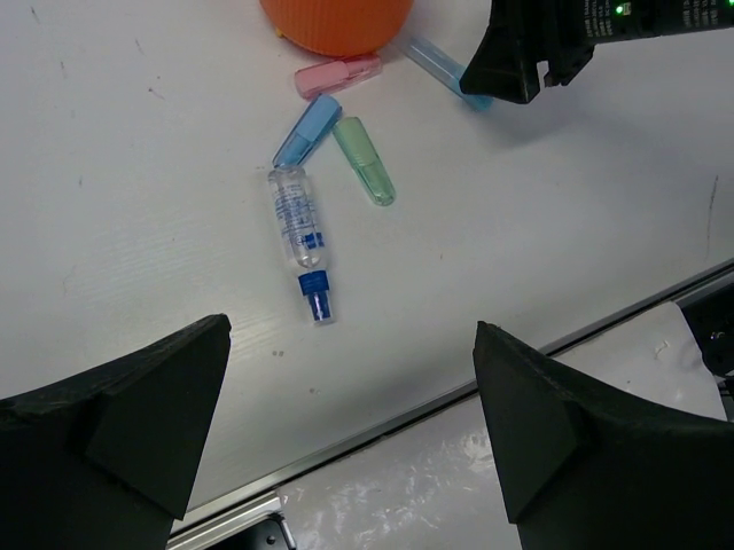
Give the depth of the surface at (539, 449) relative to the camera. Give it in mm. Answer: The camera is separated from the surface at (539, 449) by 92 mm.
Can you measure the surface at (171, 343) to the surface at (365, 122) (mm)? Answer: distance from the surface at (171, 343) to the surface at (365, 122) is roughly 346 mm
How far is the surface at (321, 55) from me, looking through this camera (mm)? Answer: From where the picture was taken, the surface at (321, 55) is about 421 mm away.
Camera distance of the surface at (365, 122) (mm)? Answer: The surface at (365, 122) is at a depth of 416 mm.
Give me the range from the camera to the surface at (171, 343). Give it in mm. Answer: The distance between the lens and the surface at (171, 343) is 115 mm.
